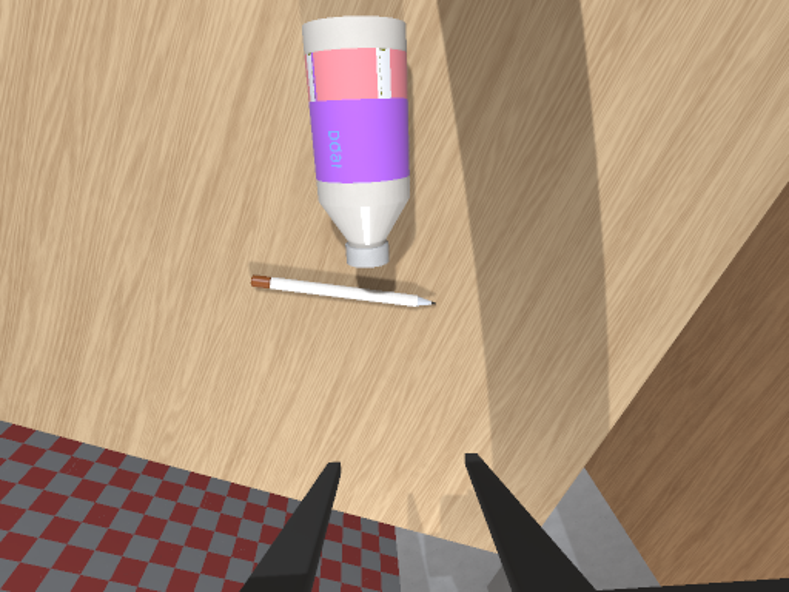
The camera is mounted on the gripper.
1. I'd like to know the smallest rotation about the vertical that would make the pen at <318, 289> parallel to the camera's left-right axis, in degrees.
9
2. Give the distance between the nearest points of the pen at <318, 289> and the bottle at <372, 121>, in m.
0.032
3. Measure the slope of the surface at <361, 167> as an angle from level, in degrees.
2
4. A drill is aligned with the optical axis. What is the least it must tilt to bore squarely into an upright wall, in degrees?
68
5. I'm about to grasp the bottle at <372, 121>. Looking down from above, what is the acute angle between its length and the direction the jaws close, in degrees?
89
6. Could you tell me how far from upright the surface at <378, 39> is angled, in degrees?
65
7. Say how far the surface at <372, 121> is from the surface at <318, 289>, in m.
0.138
